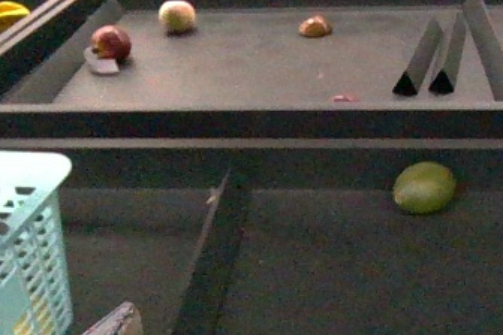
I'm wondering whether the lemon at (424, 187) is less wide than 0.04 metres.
no
